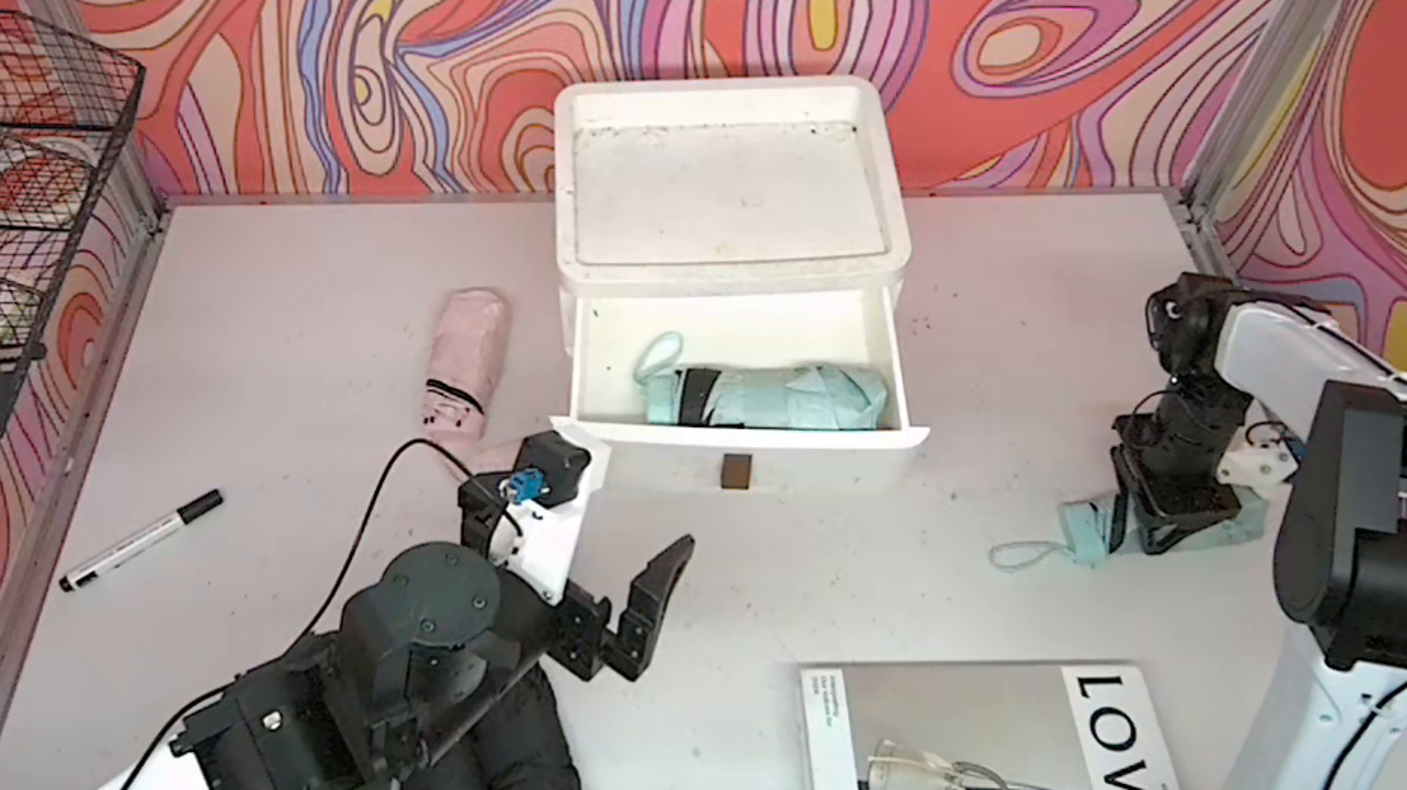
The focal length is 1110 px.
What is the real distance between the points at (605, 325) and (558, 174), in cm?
13.0
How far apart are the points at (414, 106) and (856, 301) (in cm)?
53.2
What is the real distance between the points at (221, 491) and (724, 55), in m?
0.645
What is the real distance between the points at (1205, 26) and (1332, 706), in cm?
75.3
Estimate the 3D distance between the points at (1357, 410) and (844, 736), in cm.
42.6
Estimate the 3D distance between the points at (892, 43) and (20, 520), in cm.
95.9
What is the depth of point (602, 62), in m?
1.140
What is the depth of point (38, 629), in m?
0.923
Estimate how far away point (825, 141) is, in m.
0.938
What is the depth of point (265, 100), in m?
1.170
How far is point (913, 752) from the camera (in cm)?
81.0
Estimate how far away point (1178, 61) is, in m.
1.140
